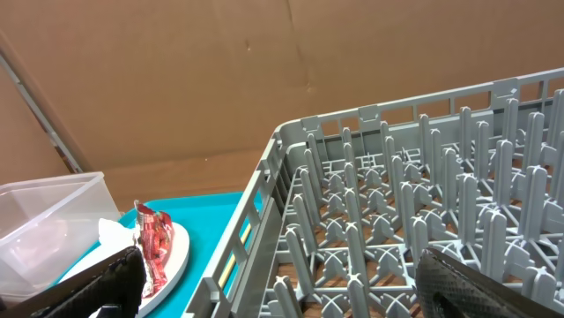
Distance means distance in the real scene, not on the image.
- point (446, 291) to point (136, 129) dist: 83.9 centimetres
- point (165, 62) depth (from camera): 65.4 centimetres
- point (382, 115) range from camera: 45.9 centimetres
- point (446, 291) z distance from camera: 7.9 centimetres
- deeper of point (136, 129) and point (304, 84): point (136, 129)
